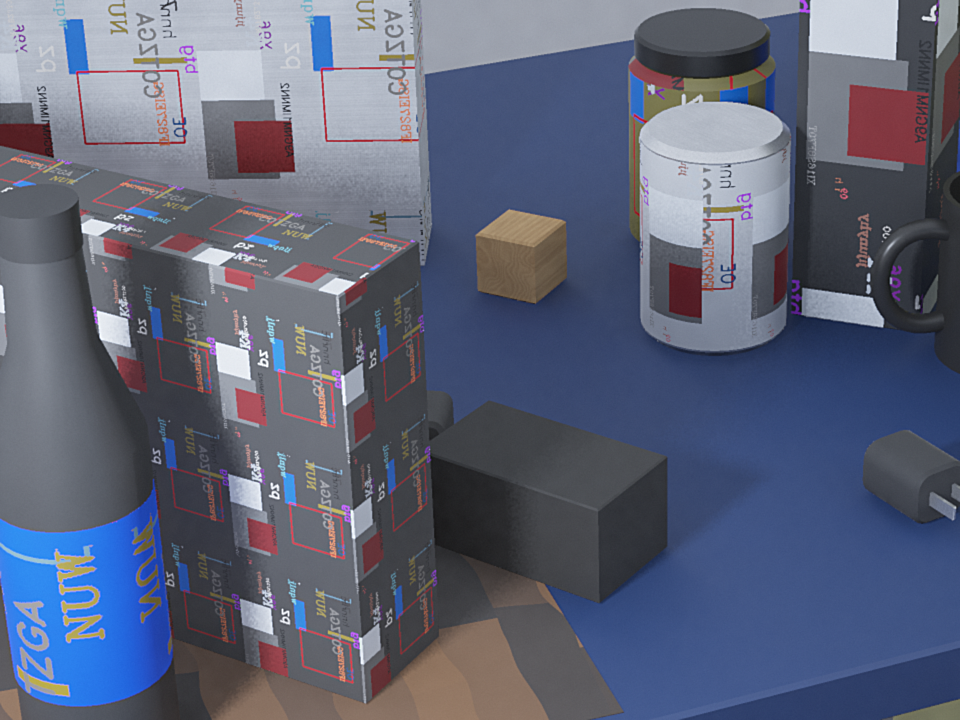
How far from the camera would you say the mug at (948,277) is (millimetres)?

1190

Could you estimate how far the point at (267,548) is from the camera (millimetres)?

965

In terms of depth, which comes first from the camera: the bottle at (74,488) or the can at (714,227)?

bottle

